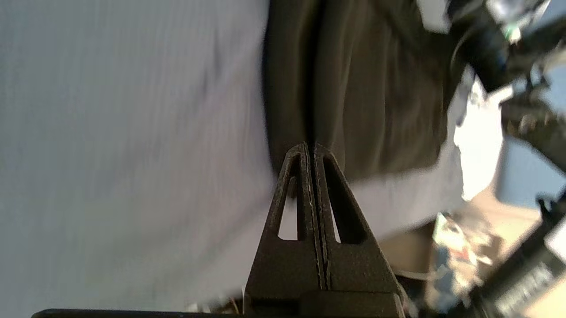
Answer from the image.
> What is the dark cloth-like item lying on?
A pale bluish-grey surface
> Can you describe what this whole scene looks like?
A black two-fingered gripper points into the view from the bottom, with its fingers close together. Beyond it, a dark, cloth-like item lies on a pale bluish-grey surface. The right side is cluttered and blurry, with dark shapes and some lighter patches.
> Next: the point at (x=487, y=197) or the point @ (x=354, y=88), which is closer to the camera?
point @ (x=354, y=88)
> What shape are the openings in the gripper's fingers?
Long, narrow triangles
